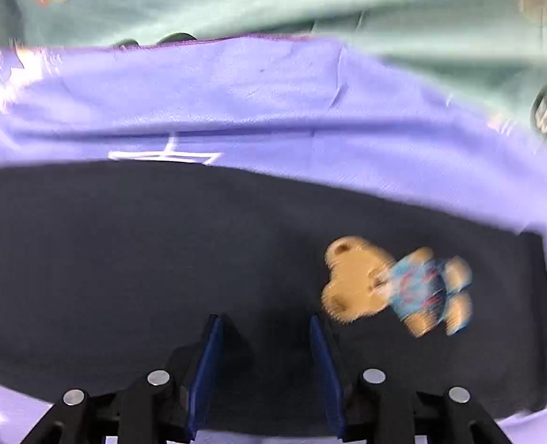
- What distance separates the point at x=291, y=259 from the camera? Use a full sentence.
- Looking through the camera, the point at x=291, y=259 is about 14.3 cm away.
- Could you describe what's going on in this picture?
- A small tan teddy bear figure in a blue patterned outfit lies on a black cloth, which is spread over lavender fabric. Pale green fabric is visible along the top, and a dark two-fingered gripper with blue inner pads reaches in from the bottom edge.
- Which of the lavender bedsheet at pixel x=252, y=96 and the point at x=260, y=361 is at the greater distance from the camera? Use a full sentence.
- In terms of distance to the camera, between the lavender bedsheet at pixel x=252, y=96 and the point at x=260, y=361 the larger belongs to the lavender bedsheet at pixel x=252, y=96.
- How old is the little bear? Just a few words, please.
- Can't tell from the photo.
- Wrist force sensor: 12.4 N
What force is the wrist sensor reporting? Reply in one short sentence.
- The wrist force sensor reads 12.4 N.
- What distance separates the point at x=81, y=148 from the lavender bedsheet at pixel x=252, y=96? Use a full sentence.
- Between the point at x=81, y=148 and the lavender bedsheet at pixel x=252, y=96, the distance is 14.8 cm.
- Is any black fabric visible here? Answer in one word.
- Yes
